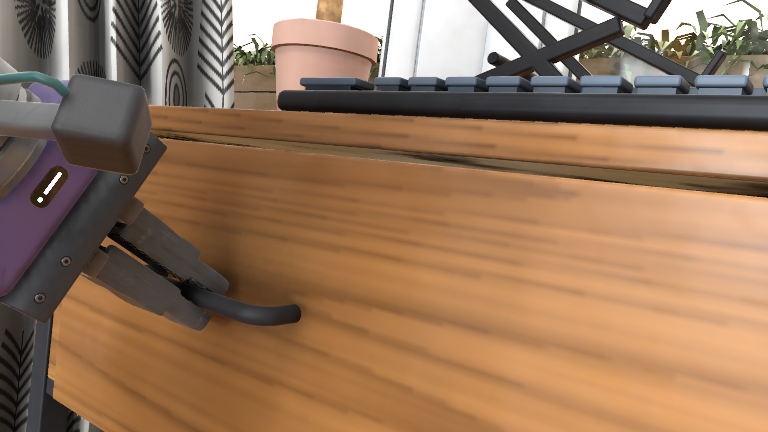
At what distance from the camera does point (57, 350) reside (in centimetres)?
47.7

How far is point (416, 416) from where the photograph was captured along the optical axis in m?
0.278

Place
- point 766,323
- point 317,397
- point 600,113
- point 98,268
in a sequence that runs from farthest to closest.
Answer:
point 317,397 → point 98,268 → point 600,113 → point 766,323

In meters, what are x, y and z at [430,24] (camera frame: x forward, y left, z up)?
(0.977, -0.075, 0.307)

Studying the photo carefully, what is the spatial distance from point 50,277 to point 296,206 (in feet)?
0.399

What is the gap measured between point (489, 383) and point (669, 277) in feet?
0.279

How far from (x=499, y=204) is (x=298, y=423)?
161 mm

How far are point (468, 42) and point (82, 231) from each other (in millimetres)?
837

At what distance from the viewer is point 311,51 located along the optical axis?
62.1cm

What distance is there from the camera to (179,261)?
317mm

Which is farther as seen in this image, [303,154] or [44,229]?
[303,154]

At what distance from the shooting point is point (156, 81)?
2.506 feet

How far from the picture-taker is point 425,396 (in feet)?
0.904

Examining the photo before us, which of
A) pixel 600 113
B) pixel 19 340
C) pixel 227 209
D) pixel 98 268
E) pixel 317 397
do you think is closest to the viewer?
pixel 600 113

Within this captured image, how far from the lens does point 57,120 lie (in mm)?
188

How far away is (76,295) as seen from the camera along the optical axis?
0.463m

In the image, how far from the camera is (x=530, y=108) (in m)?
0.265

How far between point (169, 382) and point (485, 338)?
0.229 metres

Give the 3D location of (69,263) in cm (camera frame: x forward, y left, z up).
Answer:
(26.1, 13.5, -2.0)

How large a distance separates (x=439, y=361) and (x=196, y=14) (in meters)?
0.698

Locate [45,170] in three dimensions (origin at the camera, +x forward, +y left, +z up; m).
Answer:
(0.247, 0.137, 0.018)

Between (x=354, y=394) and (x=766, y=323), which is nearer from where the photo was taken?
(x=766, y=323)

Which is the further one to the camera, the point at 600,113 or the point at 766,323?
the point at 600,113
